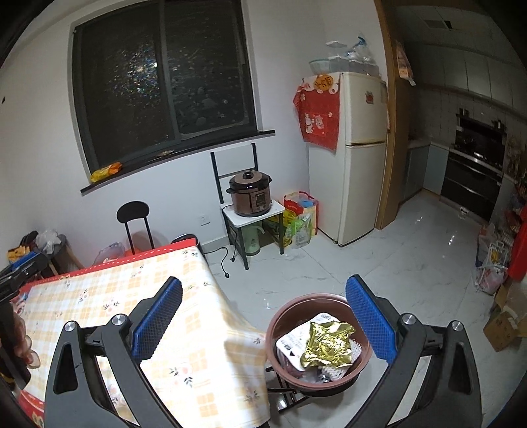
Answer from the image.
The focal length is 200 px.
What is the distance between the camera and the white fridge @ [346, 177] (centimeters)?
131.9
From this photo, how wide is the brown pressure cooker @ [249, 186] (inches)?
10.7
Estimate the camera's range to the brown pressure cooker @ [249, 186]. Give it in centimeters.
127.3
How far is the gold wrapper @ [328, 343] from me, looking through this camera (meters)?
0.391
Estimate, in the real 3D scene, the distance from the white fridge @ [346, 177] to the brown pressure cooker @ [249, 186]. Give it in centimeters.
67.7
